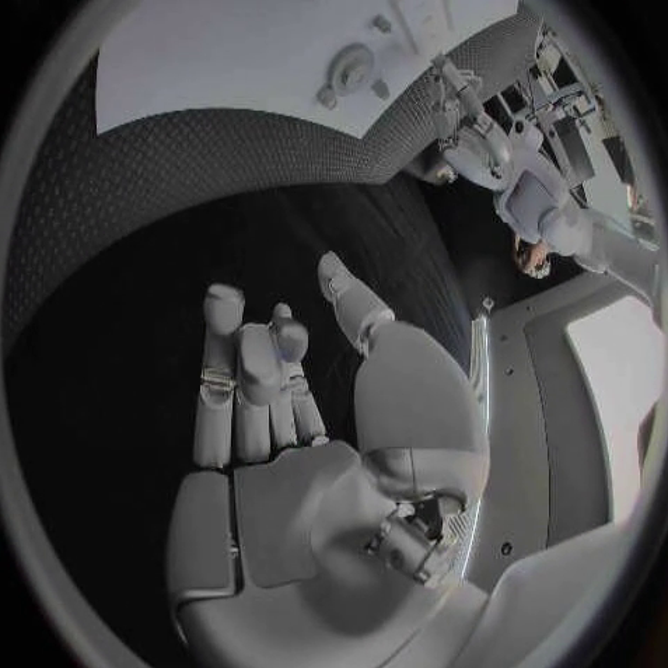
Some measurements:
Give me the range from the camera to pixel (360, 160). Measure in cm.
39.8 cm
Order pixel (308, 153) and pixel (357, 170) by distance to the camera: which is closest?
pixel (308, 153)
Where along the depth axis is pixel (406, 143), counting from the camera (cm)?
43.4 cm
